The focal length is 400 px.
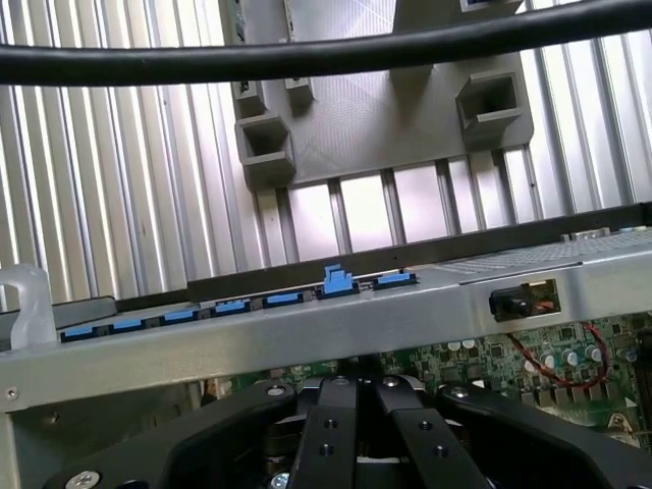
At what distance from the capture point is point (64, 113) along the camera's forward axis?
0.318 m

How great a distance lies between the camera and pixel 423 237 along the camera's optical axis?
28.8 centimetres

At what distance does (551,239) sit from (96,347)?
0.863ft

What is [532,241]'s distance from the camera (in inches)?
10.39

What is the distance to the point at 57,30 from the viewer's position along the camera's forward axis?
0.320 m

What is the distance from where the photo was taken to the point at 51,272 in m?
0.313

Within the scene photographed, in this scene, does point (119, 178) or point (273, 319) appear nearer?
point (273, 319)

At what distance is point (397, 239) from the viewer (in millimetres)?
290

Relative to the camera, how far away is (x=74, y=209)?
1.032ft

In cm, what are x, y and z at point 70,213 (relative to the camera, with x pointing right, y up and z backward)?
(-20.1, 2.8, -31.4)

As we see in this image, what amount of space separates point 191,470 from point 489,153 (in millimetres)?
275

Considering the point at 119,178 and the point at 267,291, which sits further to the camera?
the point at 119,178

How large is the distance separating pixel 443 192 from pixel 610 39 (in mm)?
159

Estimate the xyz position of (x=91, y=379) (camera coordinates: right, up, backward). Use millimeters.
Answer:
(-76, -42, -128)

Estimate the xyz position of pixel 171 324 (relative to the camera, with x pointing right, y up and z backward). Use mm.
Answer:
(-56, -27, -145)

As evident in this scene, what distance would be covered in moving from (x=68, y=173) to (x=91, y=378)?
0.817 ft

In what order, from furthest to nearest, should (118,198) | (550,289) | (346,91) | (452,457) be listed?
(118,198)
(346,91)
(550,289)
(452,457)

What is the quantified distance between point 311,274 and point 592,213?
190 millimetres

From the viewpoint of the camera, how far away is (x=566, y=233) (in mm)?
262

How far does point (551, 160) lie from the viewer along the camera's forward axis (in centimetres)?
28.3

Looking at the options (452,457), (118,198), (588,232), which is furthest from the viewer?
(118,198)

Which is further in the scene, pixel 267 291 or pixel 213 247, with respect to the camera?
pixel 213 247

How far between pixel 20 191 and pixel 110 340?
10.59 inches
